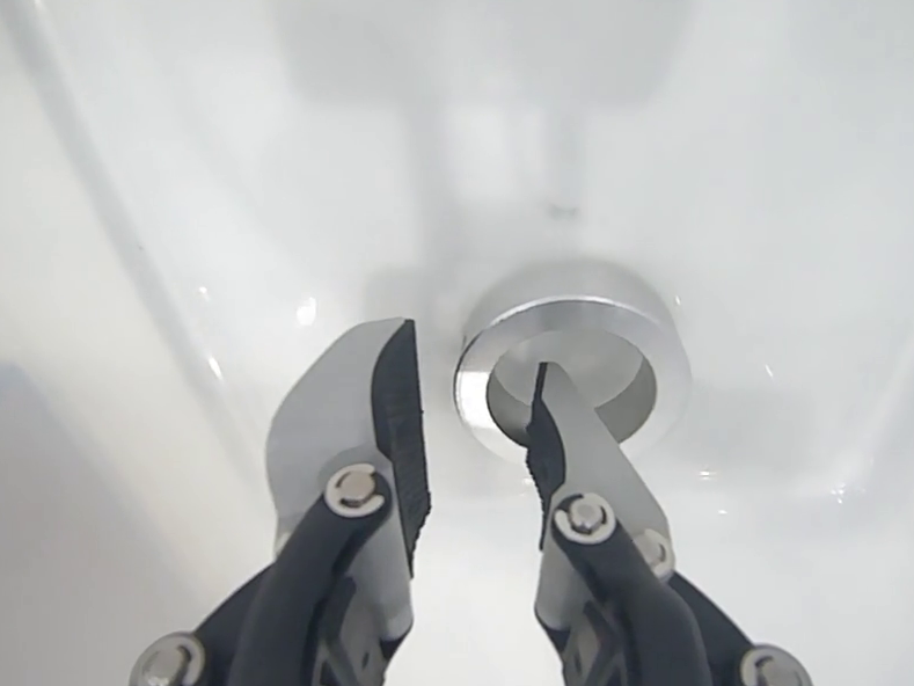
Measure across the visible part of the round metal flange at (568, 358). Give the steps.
True size ≈ 4.9 cm
Edge pixels: (457, 364), (685, 353)
Size in pixels = √((685 - 457)² + (364 - 353)²) = 228 px
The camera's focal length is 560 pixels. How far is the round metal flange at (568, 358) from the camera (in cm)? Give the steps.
Depth = focal length · true size / size in pixels = 560 · 4.9 / 228 = 12.0 cm
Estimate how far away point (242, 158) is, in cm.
10.9
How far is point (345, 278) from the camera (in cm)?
12.4
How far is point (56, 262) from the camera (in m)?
0.129
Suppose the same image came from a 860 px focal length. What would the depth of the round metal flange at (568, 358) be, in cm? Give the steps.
Depth = focal length · true size / size in pixels = 860 · 4.9 / 228 = 18.5 cm
